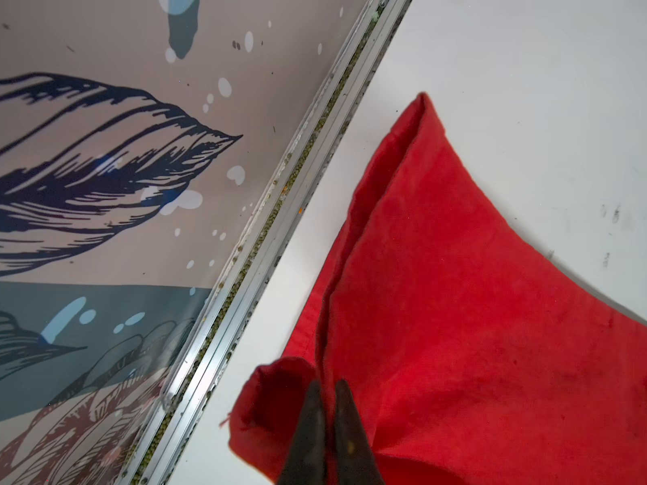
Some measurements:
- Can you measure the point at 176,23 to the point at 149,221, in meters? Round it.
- 0.12 m
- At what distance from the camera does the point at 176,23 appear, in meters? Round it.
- 0.16 m
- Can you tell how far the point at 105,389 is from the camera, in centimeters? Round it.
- 23 cm
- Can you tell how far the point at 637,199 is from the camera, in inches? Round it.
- 9 in
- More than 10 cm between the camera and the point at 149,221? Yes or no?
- Yes
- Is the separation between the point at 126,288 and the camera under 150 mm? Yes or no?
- No
